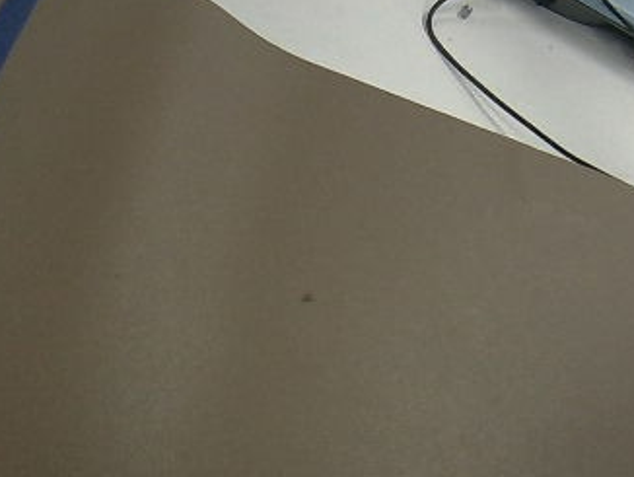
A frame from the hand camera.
Let me know the depth of the surface at (555, 49).
about 651 mm
What's the z-distance of the surface at (121, 326) from the camera?
about 265 mm
Is the surface at (137, 143) nearer to the camera than the surface at (617, 252), or the other way round?
the surface at (137, 143)
Is the surface at (500, 374) further back in the scene than the surface at (491, 37)?
no
